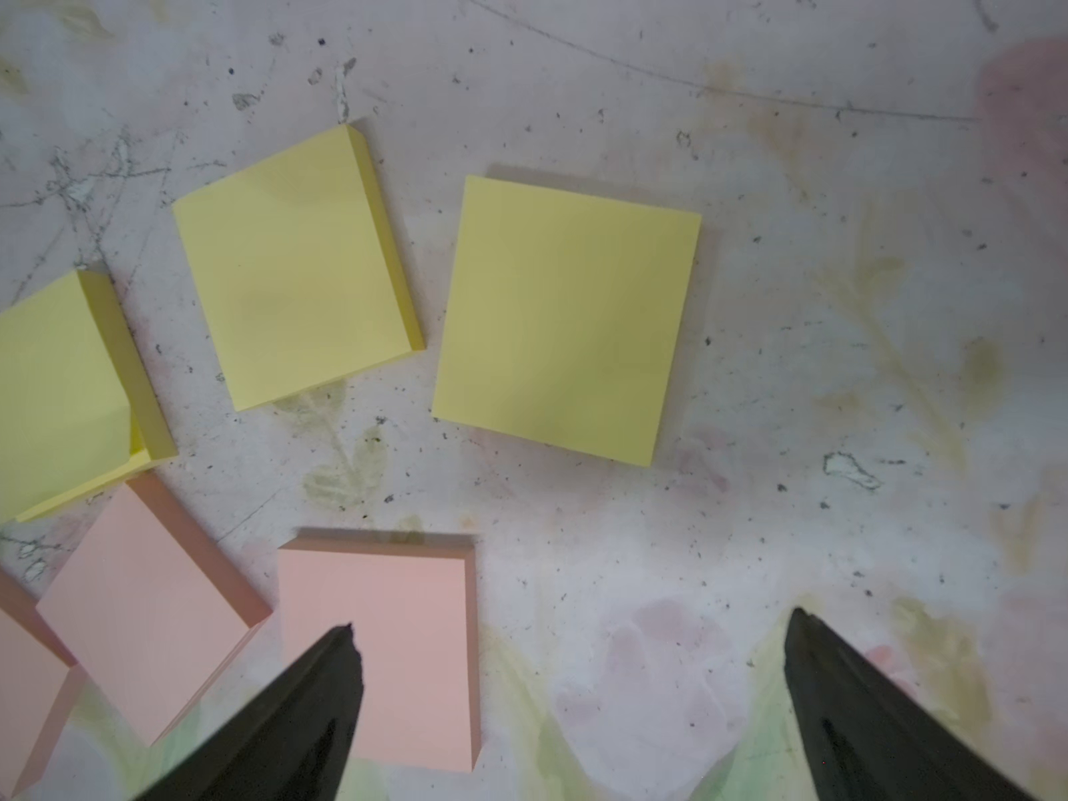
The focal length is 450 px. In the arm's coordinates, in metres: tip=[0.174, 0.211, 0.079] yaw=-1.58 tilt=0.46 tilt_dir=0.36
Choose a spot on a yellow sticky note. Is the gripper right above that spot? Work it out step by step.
Yellow sticky note: at (573, 268)
Where the gripper would land: (605, 537)
Error right in the picture: about -0.010 m
Error up in the picture: about 0.087 m
Picture right, in the arm's axes = (cos(yaw), sin(yaw)) = (cos(-1.58), sin(-1.58)) = (-0.009, -1.000)
Picture up, in the arm's axes = (-sin(yaw), cos(yaw)) = (1.000, -0.009)
Move = error right * picture right + error up * picture up = -0.010 * (-0.009, -1.000) + 0.087 * (1.000, -0.009) = (0.087, 0.009) m
Goal = tip + move = (0.174, 0.211) + (0.087, 0.009) = (0.261, 0.220) m
Distance to move = sqrt(0.087^2 + 0.009^2) = 0.087 m
Lined up (within 0.02 m)? 0.087 >= 0.02, so no
